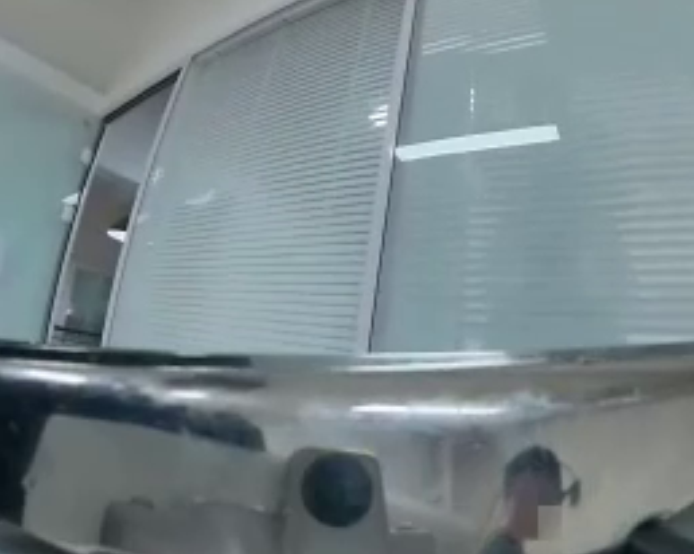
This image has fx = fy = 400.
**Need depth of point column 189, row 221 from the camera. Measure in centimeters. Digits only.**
128.5

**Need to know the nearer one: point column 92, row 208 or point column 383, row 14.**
point column 383, row 14

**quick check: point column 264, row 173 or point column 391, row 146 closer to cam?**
point column 391, row 146

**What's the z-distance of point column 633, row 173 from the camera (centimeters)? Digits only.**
57.3

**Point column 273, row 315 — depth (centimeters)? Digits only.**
95.2

